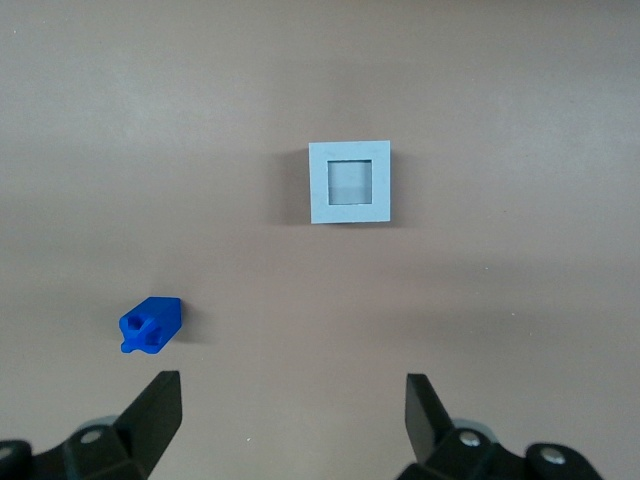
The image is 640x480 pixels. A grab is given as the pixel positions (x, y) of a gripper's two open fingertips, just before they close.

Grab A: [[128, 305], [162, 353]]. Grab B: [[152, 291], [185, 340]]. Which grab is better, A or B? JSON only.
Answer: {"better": "A", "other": "slips"}

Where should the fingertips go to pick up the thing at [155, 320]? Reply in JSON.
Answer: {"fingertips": [[115, 317], [175, 338]]}

